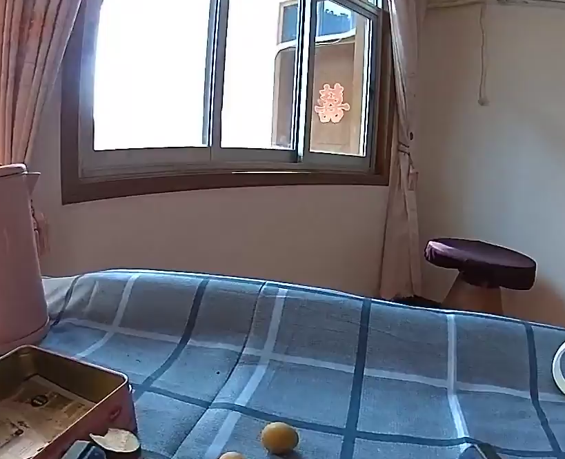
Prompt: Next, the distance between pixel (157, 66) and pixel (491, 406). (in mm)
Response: 1486 millimetres

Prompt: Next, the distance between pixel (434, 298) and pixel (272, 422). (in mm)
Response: 2370 millimetres

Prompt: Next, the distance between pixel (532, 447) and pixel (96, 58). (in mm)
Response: 1477 millimetres

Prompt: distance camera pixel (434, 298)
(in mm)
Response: 2500 millimetres

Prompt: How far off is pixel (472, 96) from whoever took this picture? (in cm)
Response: 235 centimetres

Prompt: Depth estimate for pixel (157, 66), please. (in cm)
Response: 144 centimetres

